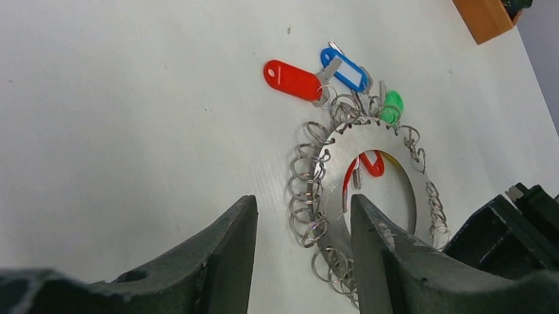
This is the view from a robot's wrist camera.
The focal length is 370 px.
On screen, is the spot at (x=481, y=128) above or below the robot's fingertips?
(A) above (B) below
A
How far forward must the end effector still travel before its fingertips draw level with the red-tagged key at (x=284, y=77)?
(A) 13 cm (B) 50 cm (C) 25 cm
A
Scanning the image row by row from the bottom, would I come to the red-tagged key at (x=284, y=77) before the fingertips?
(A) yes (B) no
B
